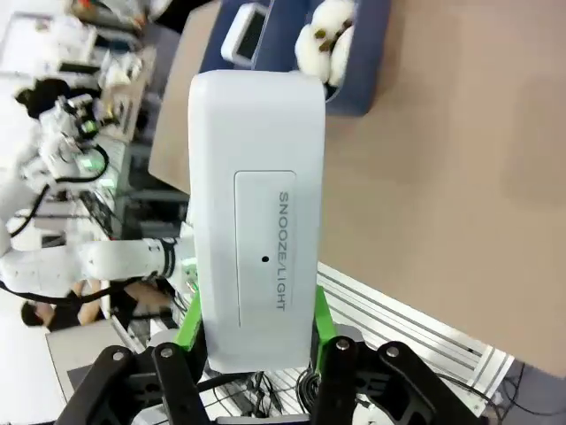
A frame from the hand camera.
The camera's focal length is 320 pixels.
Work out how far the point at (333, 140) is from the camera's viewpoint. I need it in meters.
Approximately 0.515 meters.
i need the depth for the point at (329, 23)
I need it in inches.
Approximately 17.9 inches.
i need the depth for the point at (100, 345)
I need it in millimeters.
Approximately 1042 millimeters.
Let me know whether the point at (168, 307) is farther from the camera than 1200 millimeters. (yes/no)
Yes.
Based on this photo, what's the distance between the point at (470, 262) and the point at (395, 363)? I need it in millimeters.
Approximately 336 millimeters.
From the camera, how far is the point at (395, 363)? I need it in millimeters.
Approximately 92 millimeters.
